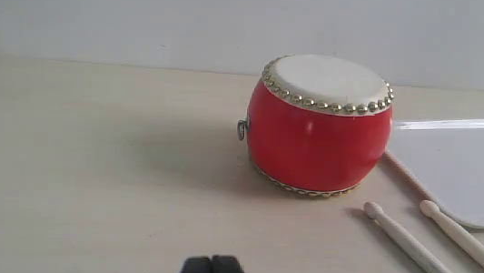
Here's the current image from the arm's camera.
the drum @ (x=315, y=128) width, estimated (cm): 13
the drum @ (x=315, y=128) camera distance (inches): 15
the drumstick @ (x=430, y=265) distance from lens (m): 0.37
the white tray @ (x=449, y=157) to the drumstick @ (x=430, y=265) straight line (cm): 20
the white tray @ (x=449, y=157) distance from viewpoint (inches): 20
